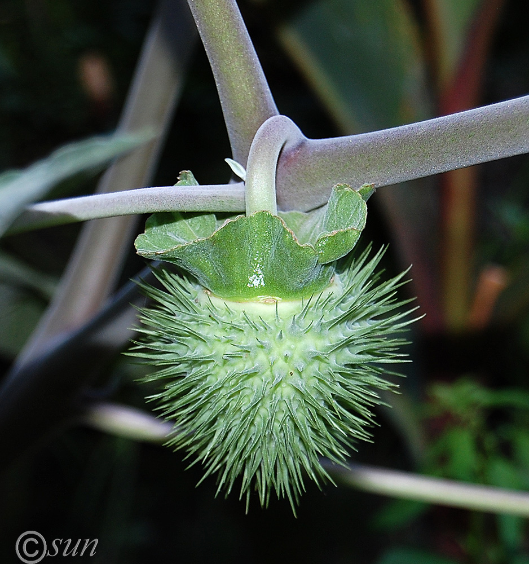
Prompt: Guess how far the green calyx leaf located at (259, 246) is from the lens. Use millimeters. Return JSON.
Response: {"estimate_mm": 173}

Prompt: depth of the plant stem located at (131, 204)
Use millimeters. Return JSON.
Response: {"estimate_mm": 174}

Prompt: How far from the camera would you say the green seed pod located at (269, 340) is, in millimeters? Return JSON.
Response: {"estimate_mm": 179}

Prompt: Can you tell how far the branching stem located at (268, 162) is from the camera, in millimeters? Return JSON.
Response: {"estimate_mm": 172}

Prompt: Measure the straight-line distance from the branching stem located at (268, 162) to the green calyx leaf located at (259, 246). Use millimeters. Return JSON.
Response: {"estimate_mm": 15}

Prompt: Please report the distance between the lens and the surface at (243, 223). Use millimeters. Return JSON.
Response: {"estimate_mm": 172}

